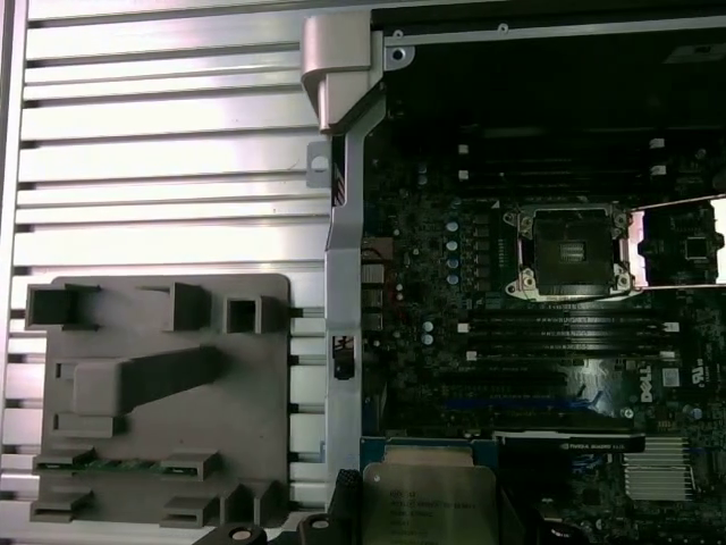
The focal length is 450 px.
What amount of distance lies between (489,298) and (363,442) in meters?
0.214

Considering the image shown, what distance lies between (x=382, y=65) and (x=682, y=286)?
10.83 inches

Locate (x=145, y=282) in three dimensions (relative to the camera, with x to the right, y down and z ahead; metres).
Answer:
(-0.185, 0.002, 0.380)

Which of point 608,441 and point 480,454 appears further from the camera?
point 608,441

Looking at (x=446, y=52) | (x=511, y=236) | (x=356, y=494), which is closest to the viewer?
(x=356, y=494)

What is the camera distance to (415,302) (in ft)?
1.151

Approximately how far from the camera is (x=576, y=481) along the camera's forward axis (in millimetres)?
321

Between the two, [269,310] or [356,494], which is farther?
[269,310]

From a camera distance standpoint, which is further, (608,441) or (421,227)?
(421,227)

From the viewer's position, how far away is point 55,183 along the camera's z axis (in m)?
0.404

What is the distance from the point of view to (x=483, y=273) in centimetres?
34.3

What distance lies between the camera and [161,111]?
399 mm

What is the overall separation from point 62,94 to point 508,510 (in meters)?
0.489

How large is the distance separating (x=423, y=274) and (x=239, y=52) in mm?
260

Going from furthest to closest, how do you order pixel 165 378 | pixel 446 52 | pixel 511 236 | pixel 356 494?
pixel 511 236 > pixel 165 378 > pixel 446 52 > pixel 356 494

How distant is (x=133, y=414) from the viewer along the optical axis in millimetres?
367

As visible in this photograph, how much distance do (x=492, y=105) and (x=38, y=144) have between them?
15.85 inches

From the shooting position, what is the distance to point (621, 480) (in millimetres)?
322

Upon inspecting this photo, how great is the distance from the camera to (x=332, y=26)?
0.221 m

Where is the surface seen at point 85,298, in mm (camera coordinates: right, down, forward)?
(-238, 16, 382)

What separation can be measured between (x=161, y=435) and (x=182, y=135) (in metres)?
0.257

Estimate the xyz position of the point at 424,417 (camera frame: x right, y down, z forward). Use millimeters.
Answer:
(47, 105, 341)

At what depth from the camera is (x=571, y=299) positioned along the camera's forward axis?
340mm
